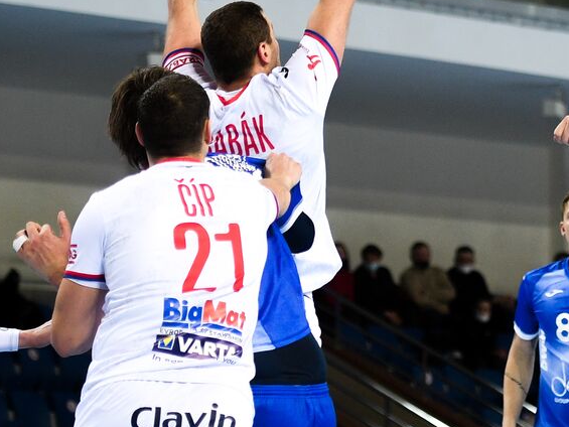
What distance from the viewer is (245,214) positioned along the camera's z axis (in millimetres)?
4648

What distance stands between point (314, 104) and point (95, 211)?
1.12 m

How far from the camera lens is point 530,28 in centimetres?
1752

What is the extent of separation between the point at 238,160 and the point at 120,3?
10.3m

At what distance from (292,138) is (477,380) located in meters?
12.2

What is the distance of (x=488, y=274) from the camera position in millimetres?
23365

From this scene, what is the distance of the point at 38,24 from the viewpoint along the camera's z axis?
16.2m

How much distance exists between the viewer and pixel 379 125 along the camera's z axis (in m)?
22.5

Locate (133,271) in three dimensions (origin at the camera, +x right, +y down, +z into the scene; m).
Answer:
(-0.40, 0.15, 4.51)

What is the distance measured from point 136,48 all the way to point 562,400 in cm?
981

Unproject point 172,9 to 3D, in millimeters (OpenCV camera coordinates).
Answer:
(-377, -688, 5841)

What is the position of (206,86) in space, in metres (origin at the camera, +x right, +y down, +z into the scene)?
(-0.25, -0.42, 5.67)

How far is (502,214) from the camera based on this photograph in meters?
23.6

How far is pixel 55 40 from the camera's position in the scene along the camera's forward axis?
17.1 metres

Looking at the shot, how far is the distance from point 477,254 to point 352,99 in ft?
13.4

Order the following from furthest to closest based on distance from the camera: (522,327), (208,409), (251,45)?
(522,327), (251,45), (208,409)

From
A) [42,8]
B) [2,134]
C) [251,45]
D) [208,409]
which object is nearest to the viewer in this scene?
[208,409]

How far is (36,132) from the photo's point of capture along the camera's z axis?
2054 cm

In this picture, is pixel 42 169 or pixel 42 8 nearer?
pixel 42 8

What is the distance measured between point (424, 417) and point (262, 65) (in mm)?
11470

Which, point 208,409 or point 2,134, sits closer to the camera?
point 208,409

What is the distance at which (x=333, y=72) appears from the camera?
549cm

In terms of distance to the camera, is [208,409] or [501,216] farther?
[501,216]
